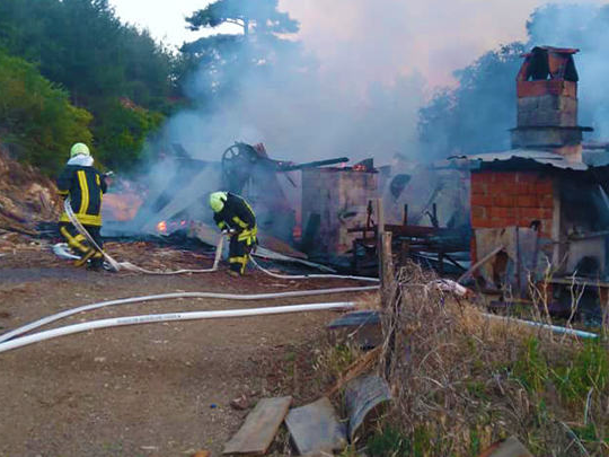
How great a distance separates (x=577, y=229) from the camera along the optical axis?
743cm

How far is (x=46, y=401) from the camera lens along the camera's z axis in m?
4.44

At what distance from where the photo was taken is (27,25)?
28.5 m

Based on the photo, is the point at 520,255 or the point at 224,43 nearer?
the point at 520,255

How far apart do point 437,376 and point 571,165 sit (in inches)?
145

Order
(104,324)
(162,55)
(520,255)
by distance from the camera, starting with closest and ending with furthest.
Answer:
(104,324) → (520,255) → (162,55)

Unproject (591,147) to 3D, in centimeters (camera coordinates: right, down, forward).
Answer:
(434, -123, 1039)

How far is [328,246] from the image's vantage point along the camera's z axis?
14.3 meters

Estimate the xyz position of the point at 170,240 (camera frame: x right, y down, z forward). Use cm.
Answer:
(-243, 23, 1249)

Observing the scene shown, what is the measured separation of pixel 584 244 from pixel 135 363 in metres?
5.01

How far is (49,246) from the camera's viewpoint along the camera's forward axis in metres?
11.1

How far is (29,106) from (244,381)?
1712cm

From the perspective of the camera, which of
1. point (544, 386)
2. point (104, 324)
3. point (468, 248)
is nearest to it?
point (544, 386)

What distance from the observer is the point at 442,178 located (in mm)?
16047

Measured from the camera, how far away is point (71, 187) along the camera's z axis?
28.2 ft

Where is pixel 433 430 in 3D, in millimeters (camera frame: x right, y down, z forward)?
(682, 1067, 3631)

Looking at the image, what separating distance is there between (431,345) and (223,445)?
4.48 ft

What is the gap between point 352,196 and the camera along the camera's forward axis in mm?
14414

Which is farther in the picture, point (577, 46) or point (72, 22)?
point (72, 22)

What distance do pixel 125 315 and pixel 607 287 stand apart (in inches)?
178

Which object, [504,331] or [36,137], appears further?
[36,137]

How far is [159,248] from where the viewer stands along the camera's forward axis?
11.4 meters

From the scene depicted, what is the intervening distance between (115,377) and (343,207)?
383 inches
